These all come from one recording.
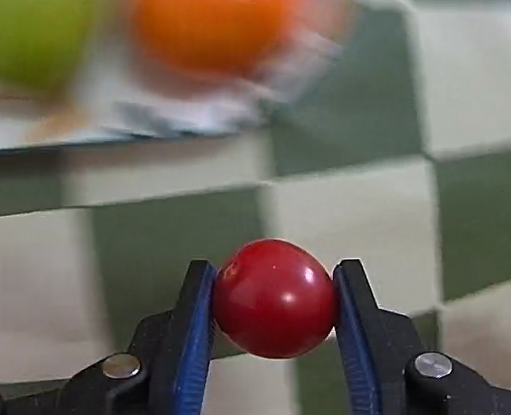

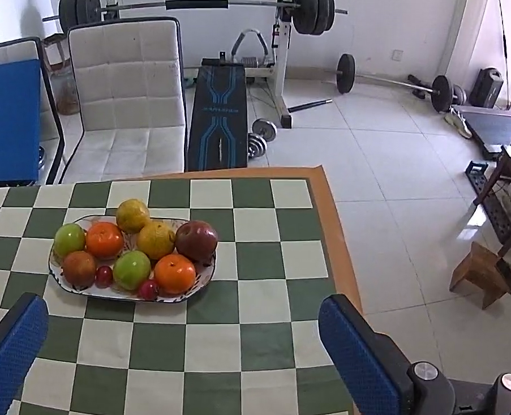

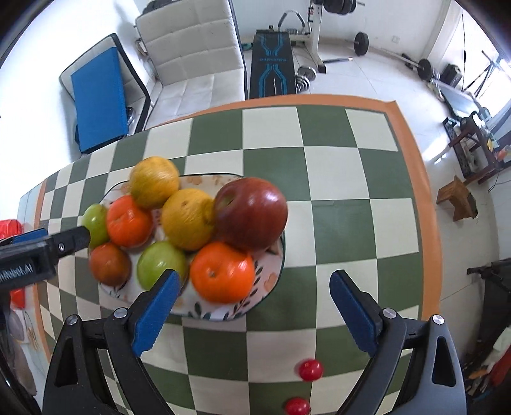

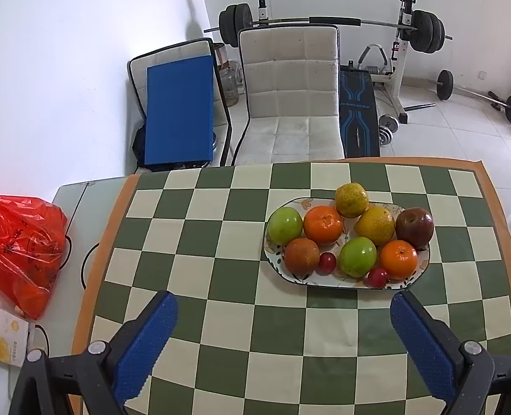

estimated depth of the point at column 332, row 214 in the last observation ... 39.4 centimeters
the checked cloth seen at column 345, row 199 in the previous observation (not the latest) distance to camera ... 22.3 centimeters
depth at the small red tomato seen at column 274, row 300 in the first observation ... 11.0 centimeters
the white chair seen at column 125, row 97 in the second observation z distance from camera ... 117.1 centimeters
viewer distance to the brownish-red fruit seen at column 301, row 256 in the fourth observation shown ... 36.0 centimeters
